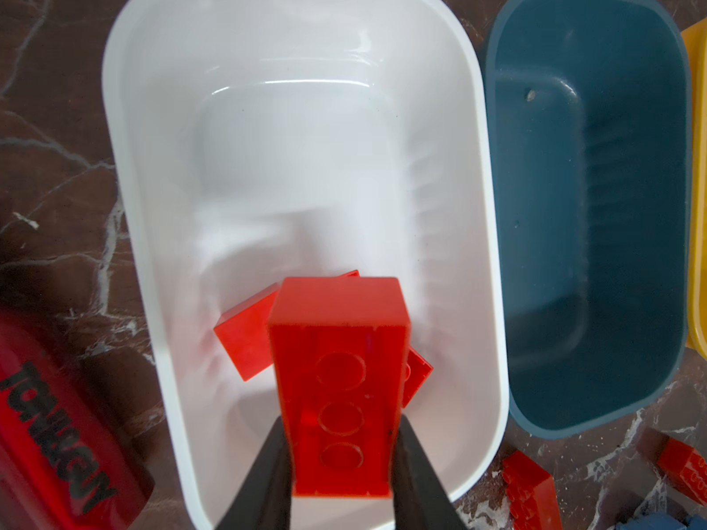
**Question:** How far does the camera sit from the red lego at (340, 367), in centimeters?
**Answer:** 7.0 cm.

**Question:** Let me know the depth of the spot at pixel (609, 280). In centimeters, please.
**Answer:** 25.4 cm.

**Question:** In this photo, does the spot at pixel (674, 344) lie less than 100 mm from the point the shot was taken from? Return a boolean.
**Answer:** False

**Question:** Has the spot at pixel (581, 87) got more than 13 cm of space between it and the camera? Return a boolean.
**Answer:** True

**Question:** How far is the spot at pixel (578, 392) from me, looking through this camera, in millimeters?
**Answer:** 220 mm.

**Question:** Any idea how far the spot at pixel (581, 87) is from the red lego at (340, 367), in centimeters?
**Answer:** 29.7 cm.

